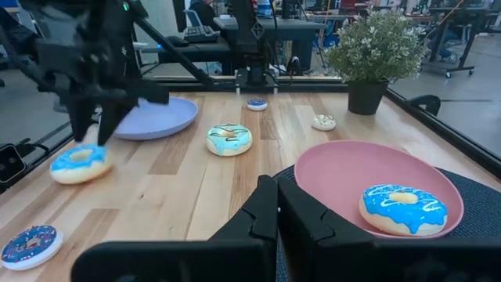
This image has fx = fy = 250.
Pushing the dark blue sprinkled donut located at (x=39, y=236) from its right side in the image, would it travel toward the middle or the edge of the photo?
the edge
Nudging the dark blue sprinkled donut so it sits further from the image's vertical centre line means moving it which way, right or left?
left
